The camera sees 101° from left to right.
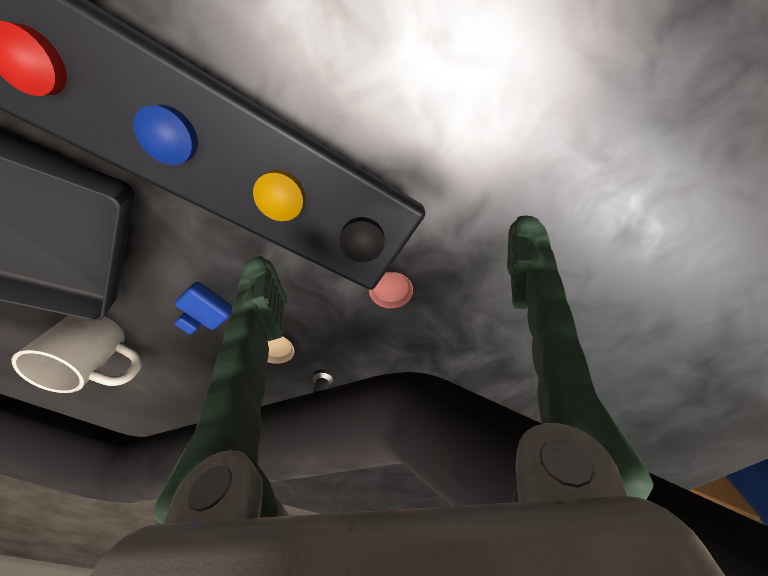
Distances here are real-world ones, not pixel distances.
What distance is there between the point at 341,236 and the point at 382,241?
3.2cm

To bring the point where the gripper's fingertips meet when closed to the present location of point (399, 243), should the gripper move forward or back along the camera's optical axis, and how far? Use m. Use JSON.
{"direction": "forward", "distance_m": 0.086}

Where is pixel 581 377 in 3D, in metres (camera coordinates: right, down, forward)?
(0.051, 0.023, 0.082)

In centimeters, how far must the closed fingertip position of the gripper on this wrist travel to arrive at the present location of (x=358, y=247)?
7.6

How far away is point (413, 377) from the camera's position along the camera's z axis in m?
0.25

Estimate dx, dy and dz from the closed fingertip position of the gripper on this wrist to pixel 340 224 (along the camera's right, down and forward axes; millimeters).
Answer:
(-38, -37, 77)

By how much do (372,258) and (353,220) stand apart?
3.4 centimetres

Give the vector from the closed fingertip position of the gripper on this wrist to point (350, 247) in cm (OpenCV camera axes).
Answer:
(-2.9, -1.8, 7.2)

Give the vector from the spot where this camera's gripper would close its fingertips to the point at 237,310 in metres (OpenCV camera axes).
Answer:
(-0.068, 0.024, -0.035)

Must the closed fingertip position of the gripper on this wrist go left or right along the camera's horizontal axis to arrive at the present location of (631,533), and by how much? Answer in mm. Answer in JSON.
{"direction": "right", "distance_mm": 32}

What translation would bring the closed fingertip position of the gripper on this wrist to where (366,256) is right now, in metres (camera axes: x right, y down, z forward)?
(-0.017, -0.011, 0.078)

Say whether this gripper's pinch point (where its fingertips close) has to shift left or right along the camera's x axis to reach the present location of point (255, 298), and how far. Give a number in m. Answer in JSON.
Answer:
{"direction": "left", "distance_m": 0.061}

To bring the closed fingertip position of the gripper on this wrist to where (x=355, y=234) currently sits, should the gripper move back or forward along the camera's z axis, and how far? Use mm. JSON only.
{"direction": "forward", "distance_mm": 67}

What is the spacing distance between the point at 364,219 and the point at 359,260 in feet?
0.11

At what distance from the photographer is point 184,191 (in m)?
0.24

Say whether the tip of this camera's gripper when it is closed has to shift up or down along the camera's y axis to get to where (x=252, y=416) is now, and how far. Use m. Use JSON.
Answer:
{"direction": "down", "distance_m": 0.056}

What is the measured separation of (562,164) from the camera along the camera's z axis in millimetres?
284

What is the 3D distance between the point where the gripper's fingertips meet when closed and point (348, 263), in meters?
0.10

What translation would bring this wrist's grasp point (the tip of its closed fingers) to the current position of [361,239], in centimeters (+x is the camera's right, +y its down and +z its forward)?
(-2.0, -2.3, 6.7)

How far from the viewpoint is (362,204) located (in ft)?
0.80
